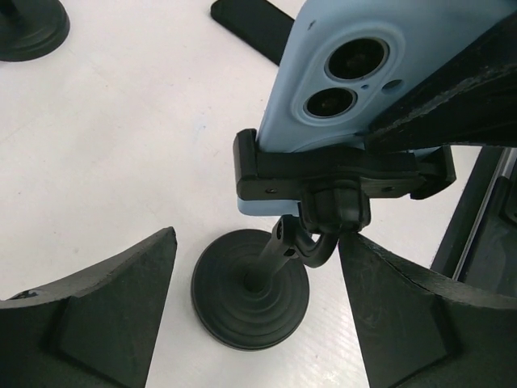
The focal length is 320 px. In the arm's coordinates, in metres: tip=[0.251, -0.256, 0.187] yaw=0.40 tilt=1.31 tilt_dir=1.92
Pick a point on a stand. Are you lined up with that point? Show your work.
Stand: at (250, 287)
Spot straight below the gripper: (227, 287)
Gap right in the image ≈ 0.021 m
Gap up in the image ≈ 0.000 m
Image right, in the arm's axes = (cos(yaw), sin(yaw)) = (cos(0.40), sin(0.40)) = (0.921, 0.389)
Image up, in the arm's axes = (-sin(yaw), cos(yaw)) = (-0.389, 0.921)
Move = gap right × image right + gap up × image up = 0.021 × (0.921, 0.389) + 0.000 × (-0.389, 0.921) = (0.019, 0.008) m
New position = tip + move = (0.251, -0.256) + (0.019, 0.008) = (0.270, -0.248) m
Length of the move = √(0.019² + 0.008²) = 0.021 m
Lined up (within 0.02 m)? 0.021 ≥ 0.02, so no
